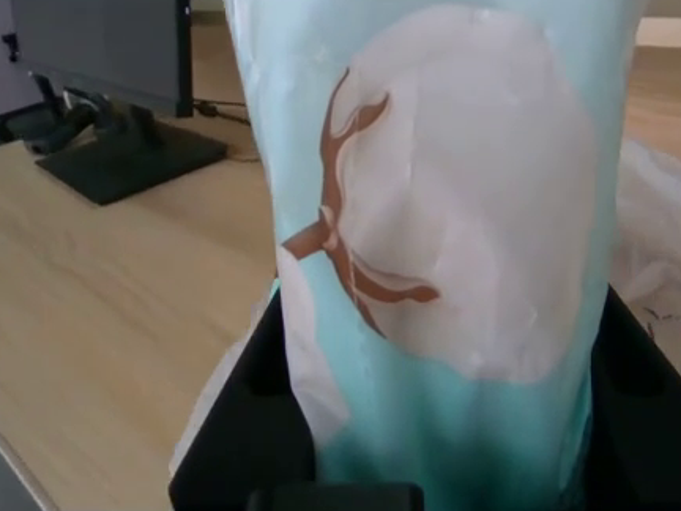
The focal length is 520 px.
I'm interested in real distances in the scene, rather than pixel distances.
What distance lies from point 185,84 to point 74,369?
0.27 m

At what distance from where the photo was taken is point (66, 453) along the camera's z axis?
32.2cm

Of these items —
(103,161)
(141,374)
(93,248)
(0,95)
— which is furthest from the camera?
(0,95)

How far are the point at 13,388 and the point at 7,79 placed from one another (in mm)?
918

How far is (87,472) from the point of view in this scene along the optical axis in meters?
0.31

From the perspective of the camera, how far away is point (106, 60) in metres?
0.61

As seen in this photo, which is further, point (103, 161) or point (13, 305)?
point (103, 161)

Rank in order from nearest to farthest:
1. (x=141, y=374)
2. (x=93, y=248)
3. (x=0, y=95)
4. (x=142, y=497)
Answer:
(x=142, y=497), (x=141, y=374), (x=93, y=248), (x=0, y=95)

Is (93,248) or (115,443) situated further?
(93,248)

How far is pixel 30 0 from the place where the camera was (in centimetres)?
73.5

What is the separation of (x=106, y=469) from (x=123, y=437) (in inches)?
0.85

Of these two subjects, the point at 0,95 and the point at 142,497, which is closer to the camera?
the point at 142,497

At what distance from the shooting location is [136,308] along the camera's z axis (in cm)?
44.0

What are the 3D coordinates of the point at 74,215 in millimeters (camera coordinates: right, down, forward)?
(-294, -45, 609)

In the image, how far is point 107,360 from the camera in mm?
389

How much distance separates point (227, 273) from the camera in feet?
1.53

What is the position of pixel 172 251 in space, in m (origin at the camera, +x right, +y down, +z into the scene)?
(-0.158, -0.004, 0.511)

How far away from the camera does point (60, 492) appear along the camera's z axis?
30.0 centimetres

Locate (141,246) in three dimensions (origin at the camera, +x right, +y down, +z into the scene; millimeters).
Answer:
(-193, -8, 529)

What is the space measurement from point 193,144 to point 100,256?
265 millimetres

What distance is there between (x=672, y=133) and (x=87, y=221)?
0.60m

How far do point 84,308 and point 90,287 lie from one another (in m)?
0.03

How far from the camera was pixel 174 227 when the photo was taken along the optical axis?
0.55 m
